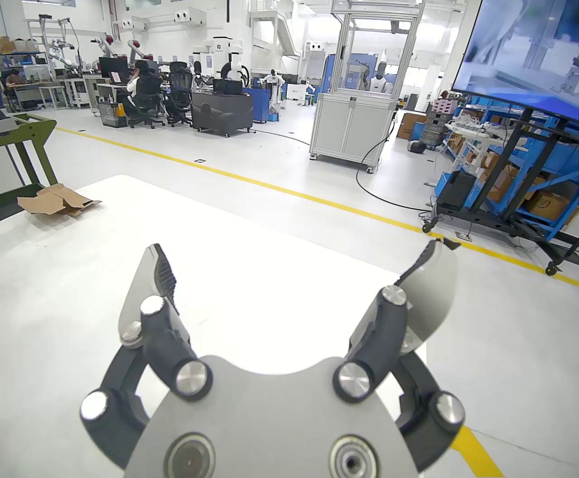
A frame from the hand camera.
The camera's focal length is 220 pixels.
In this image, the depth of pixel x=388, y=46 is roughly 4.02 m.
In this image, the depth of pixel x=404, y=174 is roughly 3.18 m.
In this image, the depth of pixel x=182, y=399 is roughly 0.05 m.
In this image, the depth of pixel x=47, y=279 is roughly 0.39 m.
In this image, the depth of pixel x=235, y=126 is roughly 3.45 m.
